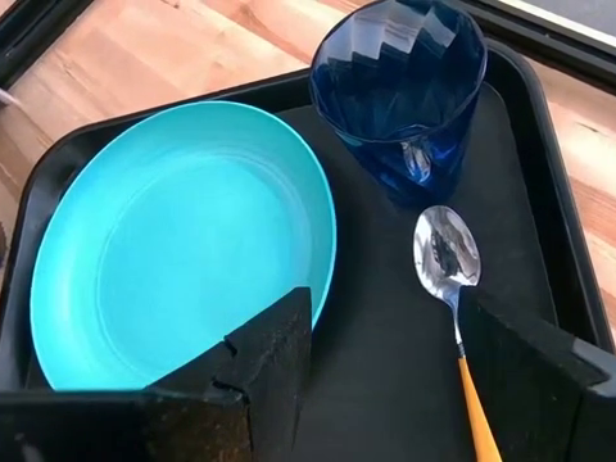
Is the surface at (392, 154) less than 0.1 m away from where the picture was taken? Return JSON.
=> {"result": false}
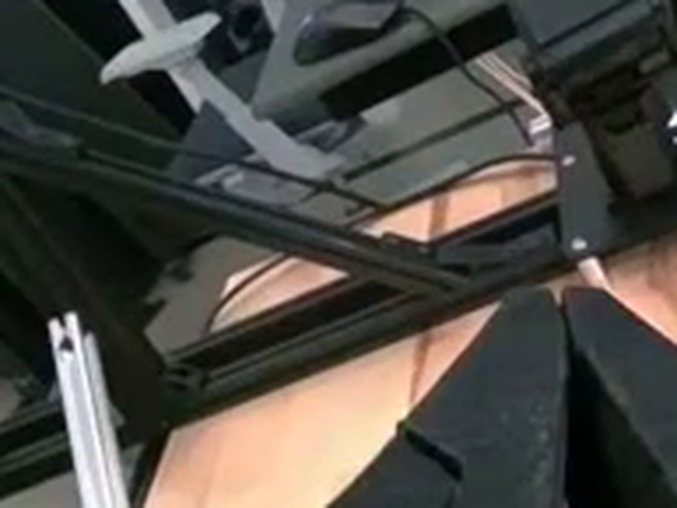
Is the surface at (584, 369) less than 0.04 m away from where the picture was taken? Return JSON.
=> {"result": false}
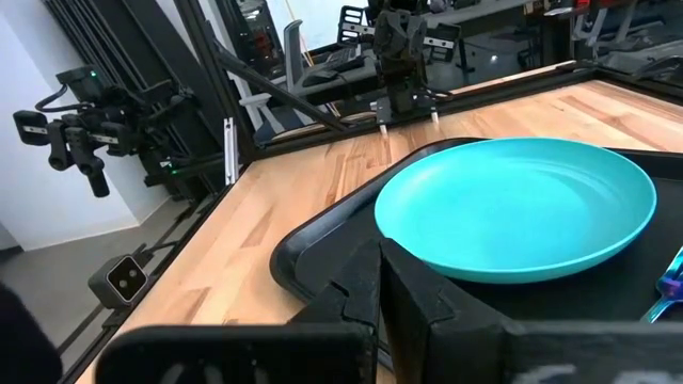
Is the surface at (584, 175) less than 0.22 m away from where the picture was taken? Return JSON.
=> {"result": false}
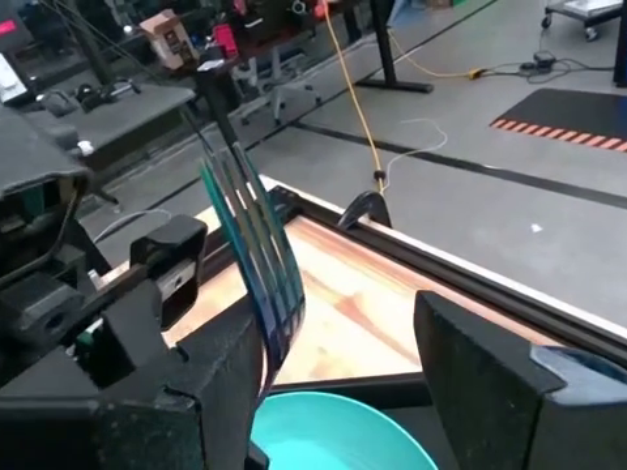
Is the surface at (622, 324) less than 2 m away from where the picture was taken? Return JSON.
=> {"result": true}
